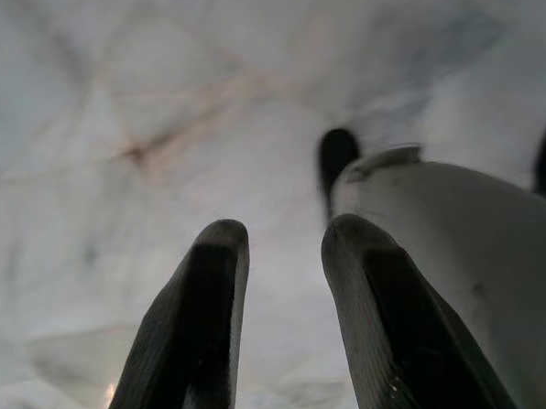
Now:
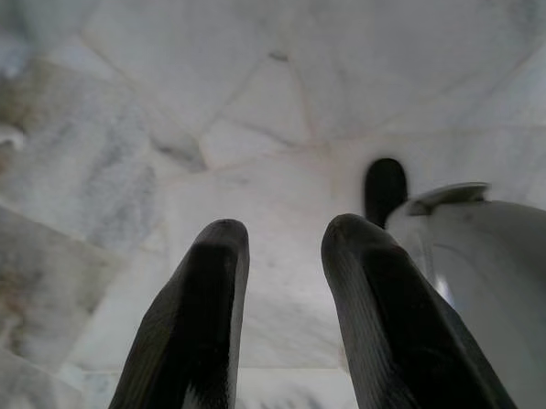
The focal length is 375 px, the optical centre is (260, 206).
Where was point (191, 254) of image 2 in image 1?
on the gripper
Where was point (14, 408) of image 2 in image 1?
out of view
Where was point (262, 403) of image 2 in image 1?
out of view
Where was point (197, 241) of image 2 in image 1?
on the gripper
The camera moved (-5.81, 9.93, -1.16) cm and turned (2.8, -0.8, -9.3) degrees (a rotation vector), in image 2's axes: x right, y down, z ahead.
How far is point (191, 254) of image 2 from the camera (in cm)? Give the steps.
In image 1: it moves with the camera, so can't triangulate
Depth: about 8.5 cm
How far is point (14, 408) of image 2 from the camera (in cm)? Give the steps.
In image 1: out of view, so can't triangulate
Depth: about 89.0 cm
